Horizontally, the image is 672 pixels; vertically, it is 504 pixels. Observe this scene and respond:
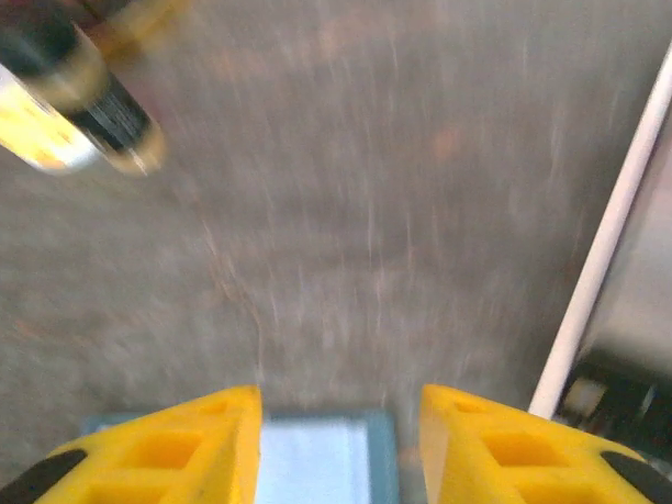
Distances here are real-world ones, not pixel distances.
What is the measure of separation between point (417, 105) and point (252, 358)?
0.176 meters

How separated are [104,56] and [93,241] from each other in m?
0.138

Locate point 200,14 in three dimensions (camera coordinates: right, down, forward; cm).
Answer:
(-10.1, -17.6, 31.4)

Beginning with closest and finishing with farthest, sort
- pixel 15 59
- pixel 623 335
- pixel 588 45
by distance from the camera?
pixel 623 335 < pixel 15 59 < pixel 588 45

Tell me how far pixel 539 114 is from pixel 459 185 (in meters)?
0.065

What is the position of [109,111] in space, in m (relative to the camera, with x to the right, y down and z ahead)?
(-0.124, -0.077, 0.233)

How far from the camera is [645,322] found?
0.150m

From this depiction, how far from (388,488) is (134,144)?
9.23 inches

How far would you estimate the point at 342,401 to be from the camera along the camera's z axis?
0.211 metres

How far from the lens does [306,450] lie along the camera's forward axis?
0.198 m

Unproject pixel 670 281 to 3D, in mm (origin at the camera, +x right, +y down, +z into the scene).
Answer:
(121, 11, 153)

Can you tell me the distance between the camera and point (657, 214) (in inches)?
6.35

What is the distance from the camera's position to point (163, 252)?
0.253 metres

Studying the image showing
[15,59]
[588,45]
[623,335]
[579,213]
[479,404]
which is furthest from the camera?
[588,45]

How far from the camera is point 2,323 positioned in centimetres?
25.4

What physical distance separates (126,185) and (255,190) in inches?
3.42

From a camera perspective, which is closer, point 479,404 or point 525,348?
point 479,404

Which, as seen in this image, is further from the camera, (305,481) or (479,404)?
(305,481)

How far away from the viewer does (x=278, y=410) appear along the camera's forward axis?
0.214 metres

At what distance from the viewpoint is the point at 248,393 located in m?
0.085

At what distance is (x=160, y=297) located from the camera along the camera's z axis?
0.800 ft

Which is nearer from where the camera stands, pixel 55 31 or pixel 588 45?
pixel 55 31

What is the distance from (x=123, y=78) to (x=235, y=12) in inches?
3.70
